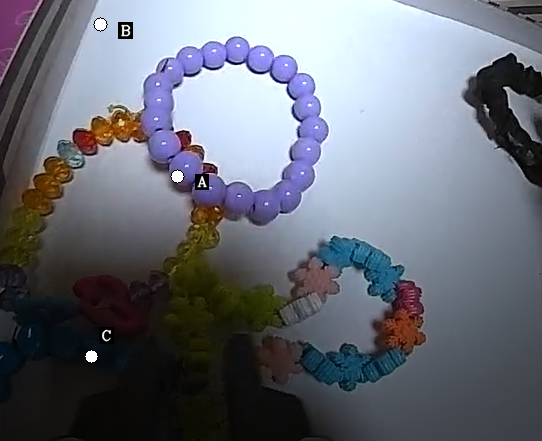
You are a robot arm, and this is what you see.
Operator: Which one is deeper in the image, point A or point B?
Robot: Point B
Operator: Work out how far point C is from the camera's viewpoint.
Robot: 5.2 in
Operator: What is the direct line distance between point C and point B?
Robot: 4.8 in
